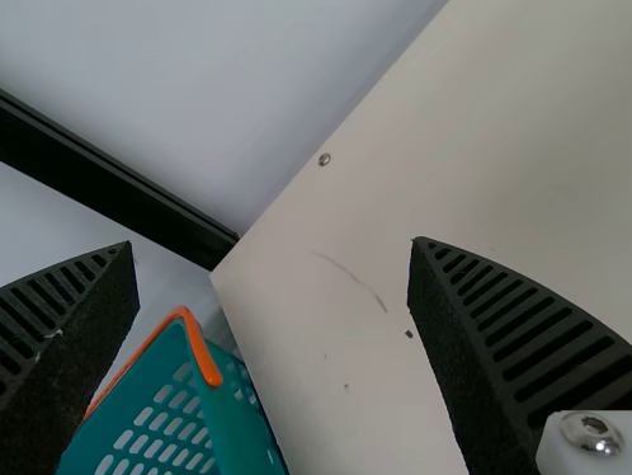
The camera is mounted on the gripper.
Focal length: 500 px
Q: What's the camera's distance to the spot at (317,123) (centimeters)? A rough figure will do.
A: 52 centimeters.
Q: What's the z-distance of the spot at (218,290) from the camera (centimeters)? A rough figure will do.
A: 49 centimeters.
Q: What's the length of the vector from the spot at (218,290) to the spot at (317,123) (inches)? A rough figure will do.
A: 8 inches.
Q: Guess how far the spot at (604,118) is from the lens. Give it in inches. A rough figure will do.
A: 12 inches.
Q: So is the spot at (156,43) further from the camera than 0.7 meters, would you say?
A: No.
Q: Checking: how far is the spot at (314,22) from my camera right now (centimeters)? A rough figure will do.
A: 47 centimeters.
